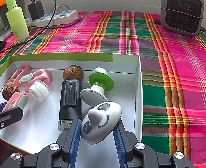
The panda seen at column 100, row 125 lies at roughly 0.103 m from the camera.
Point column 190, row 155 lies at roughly 0.108 m from the camera.
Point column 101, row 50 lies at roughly 0.246 m from the camera.
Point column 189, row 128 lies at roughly 0.129 m from the camera.
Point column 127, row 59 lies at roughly 0.177 m from the camera.
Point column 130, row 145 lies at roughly 0.079 m from the camera.
